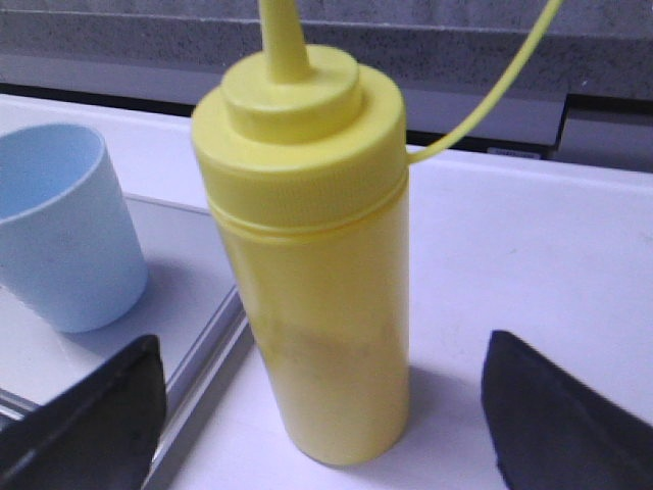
move needed by the fingertips to reach the bottle at (x=300, y=132), gripper frame
[a] 0.9 cm left, 5.0 cm up and 2.9 cm forward
[b] 0.9 cm left, 5.0 cm down and 2.9 cm forward
Answer: a
Distance the end effector must still advance to draw level with the cup at (x=71, y=255)?
[a] 10.0 cm
[b] 2.5 cm
[c] 5.0 cm
[d] 1.3 cm
Answer: a
Tell me whether the cup at (x=71, y=255) is left or right of the end effector.
[a] right
[b] left
Answer: b
